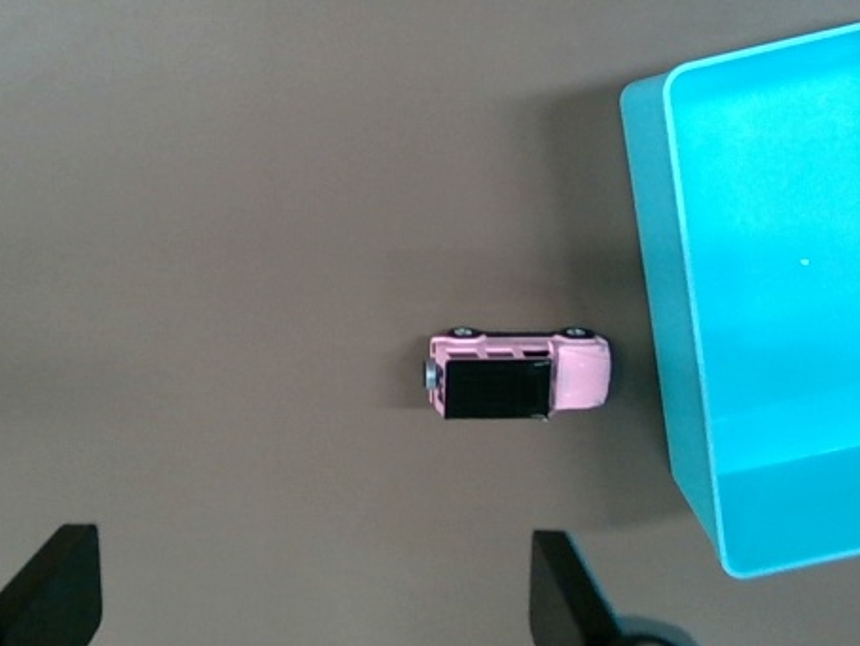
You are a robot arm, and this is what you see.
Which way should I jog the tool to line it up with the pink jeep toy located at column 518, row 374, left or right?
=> right
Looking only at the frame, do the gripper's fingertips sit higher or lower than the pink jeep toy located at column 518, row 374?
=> lower
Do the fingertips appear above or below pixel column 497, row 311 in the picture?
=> below
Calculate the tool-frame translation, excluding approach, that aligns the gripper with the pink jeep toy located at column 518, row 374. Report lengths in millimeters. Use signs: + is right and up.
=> (110, -41)
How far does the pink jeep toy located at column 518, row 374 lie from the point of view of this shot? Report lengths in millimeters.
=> 479
